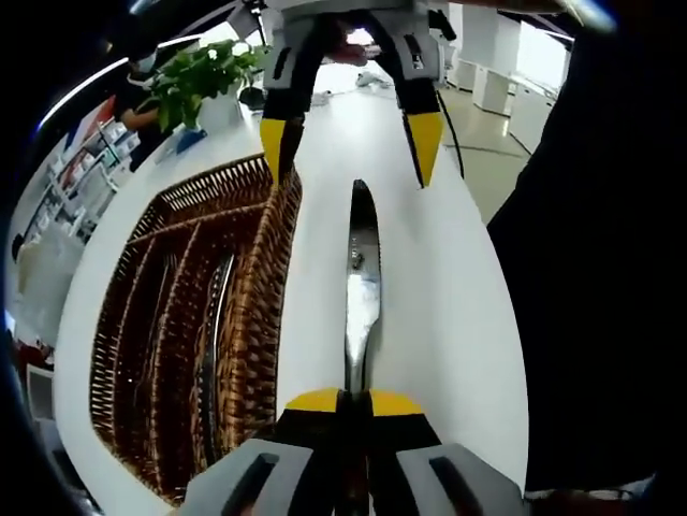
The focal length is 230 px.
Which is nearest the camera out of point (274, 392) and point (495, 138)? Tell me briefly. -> Looks like point (274, 392).
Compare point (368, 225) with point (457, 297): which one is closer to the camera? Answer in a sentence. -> Pretty sure it's point (368, 225).
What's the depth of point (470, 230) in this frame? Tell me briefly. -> 20.3 centimeters or so.
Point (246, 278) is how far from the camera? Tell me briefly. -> Close to 13.5 centimeters.
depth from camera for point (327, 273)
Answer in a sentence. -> The camera is 19.3 centimeters from point (327, 273).
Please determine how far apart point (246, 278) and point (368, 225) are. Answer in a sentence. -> They're about 8.6 centimeters apart.
